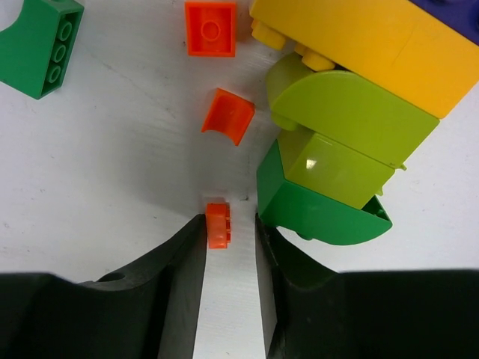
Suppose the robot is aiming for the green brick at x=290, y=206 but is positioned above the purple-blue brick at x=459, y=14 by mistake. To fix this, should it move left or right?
left

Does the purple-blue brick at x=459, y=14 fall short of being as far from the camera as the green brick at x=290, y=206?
yes

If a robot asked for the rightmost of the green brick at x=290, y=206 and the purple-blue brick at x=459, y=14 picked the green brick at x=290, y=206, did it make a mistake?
yes

